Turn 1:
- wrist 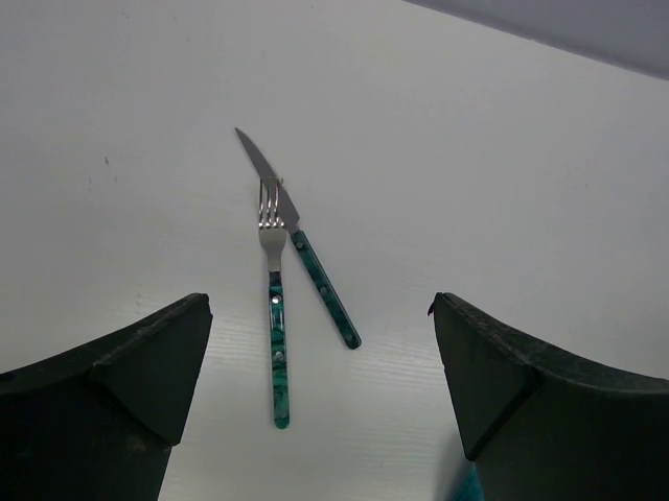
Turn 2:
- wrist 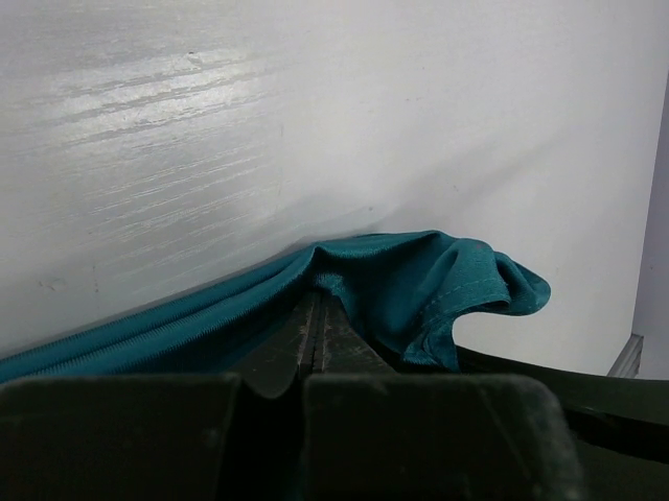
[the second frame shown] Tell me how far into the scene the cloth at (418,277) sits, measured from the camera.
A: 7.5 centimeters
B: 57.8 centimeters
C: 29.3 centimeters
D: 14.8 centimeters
D
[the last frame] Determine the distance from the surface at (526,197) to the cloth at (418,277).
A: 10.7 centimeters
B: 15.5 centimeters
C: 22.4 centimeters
B
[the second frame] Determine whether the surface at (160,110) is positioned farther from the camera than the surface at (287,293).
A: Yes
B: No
B
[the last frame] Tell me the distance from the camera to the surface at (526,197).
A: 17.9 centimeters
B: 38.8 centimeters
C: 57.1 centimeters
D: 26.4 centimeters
D
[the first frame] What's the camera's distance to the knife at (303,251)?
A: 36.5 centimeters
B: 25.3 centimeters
A
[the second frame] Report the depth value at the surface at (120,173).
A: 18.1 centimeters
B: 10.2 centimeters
B
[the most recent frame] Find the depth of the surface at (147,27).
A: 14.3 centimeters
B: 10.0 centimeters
B
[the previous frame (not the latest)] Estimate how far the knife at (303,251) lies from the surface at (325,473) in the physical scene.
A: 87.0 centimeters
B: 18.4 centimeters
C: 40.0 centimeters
B
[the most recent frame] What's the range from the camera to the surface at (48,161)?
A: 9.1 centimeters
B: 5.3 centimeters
A
